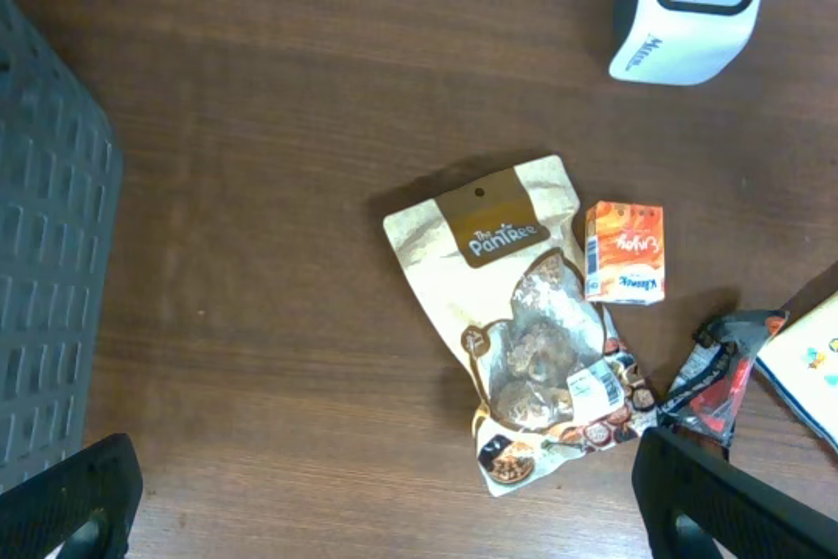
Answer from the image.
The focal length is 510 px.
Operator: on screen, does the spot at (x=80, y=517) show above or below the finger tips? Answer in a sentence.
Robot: The spot at (x=80, y=517) appears below the finger tips in the frame.
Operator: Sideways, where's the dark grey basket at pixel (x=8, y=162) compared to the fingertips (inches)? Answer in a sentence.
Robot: For the fingers to line up with the dark grey basket at pixel (x=8, y=162), the hand should shift 7.7 inches to the left.
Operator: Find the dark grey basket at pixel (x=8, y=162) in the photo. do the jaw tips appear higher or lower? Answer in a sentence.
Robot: In the photo, the jaw tips appear lower than the dark grey basket at pixel (x=8, y=162).
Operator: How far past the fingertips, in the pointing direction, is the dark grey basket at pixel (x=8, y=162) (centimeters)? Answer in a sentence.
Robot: The approach depth from the fingertips to the dark grey basket at pixel (x=8, y=162) is about 18.4 centimeters.
